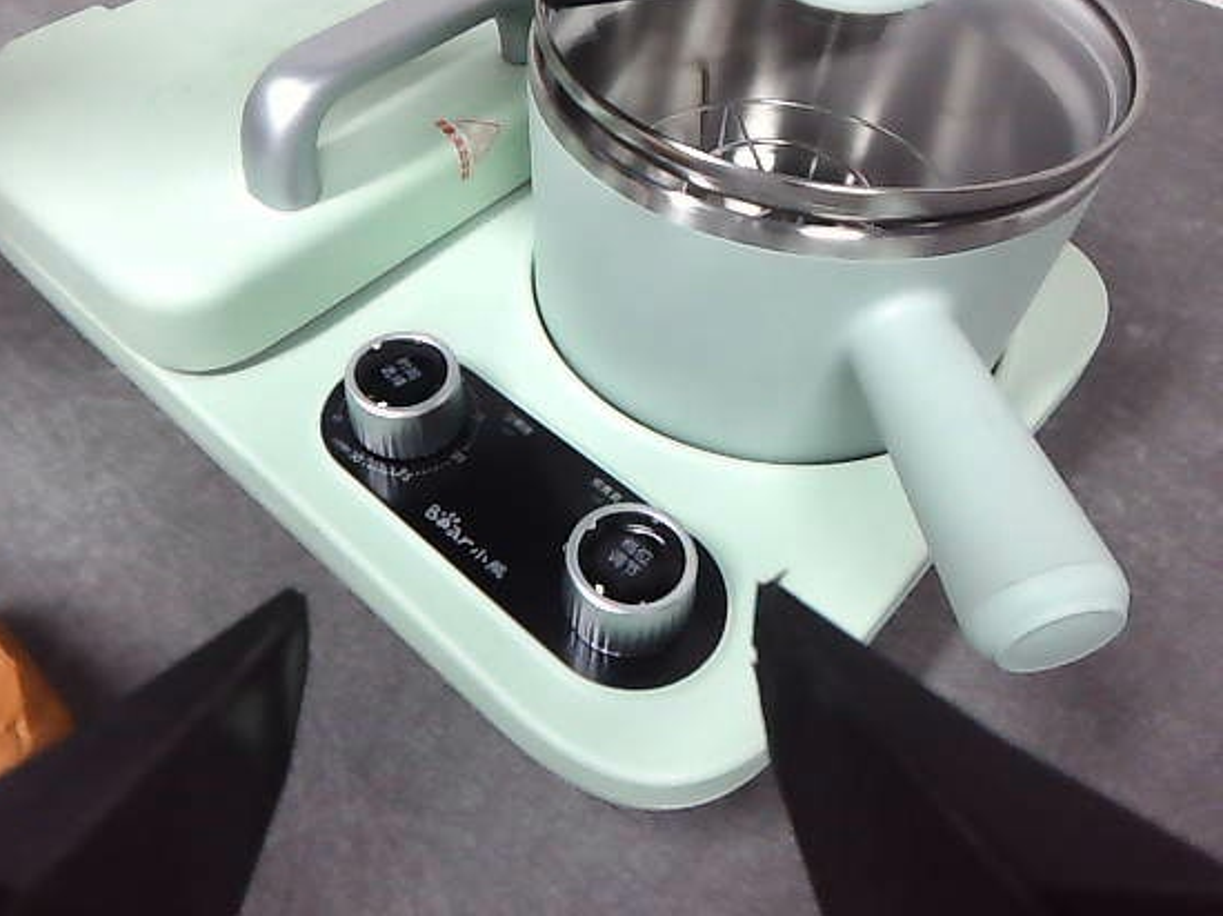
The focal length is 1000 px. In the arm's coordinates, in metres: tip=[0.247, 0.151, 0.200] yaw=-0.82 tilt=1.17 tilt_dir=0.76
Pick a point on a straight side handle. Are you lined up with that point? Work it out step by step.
Straight side handle: at (979, 494)
Spot straight below the gripper: below the image
Offset right in the image ≈ 0.090 m
Offset up in the image ≈ 0.064 m
Image right, in the arm's axes = (cos(yaw), sin(yaw)) = (cos(-0.82), sin(-0.82)) = (0.682, -0.731)
Image up, in the arm's axes = (-sin(yaw), cos(yaw)) = (0.731, 0.682)
Move = offset right × image right + offset up × image up = 0.090 × (0.682, -0.731) + 0.064 × (0.731, 0.682) = (0.108, -0.022) m
New position = tip + move = (0.247, 0.151) + (0.108, -0.022) = (0.355, 0.129) m
Length of the move = √(0.108² + (-0.022)²) = 0.110 m
Lined up (within 0.02 m)? 0.110 ≥ 0.02, so no
